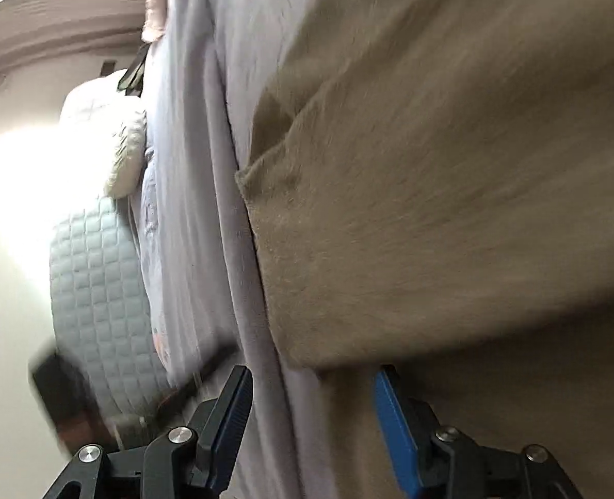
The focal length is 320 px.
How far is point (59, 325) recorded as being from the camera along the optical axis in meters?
0.972

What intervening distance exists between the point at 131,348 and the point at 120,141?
76.0 cm

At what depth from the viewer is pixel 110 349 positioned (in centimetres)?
102.1

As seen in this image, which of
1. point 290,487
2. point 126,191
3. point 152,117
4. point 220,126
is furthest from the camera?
point 126,191

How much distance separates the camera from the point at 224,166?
0.286m

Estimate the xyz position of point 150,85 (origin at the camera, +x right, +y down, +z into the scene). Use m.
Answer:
(-0.515, -0.567, 0.871)

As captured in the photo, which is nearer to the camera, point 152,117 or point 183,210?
point 183,210

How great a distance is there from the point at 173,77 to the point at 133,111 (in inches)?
26.60

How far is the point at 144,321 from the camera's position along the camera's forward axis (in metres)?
1.078

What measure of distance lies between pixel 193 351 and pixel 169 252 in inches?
7.81

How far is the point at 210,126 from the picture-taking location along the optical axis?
32.0 centimetres

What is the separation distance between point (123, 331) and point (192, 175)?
982 millimetres

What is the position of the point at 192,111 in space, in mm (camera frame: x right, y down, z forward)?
(-142, -178, 357)

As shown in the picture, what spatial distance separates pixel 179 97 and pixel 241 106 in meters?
0.190

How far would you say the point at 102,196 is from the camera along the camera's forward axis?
1.104 m

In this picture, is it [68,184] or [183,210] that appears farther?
[68,184]

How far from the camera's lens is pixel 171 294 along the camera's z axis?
23.70 inches

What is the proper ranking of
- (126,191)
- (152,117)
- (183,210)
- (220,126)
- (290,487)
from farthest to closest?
(126,191)
(152,117)
(183,210)
(220,126)
(290,487)

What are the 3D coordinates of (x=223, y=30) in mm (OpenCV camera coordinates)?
(-101, -271, 312)

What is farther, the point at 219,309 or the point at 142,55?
the point at 142,55

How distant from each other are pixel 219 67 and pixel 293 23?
0.189 m

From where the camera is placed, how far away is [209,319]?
14.09 inches

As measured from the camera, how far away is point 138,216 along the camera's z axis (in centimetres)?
104.5
